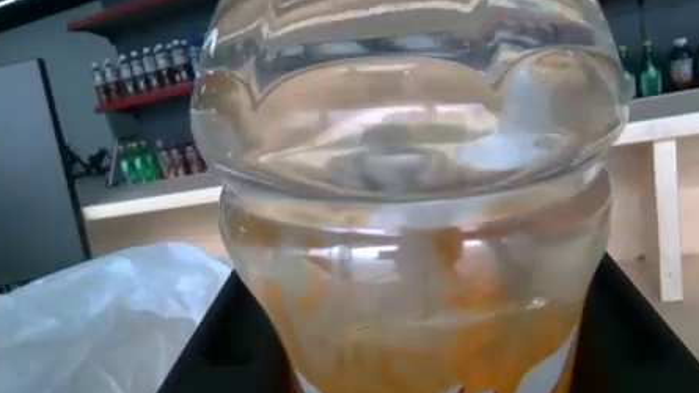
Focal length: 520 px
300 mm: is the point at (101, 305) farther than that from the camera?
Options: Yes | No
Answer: Yes
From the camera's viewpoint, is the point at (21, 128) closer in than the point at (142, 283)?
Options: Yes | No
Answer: No
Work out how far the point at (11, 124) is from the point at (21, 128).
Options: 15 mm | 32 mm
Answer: 15 mm
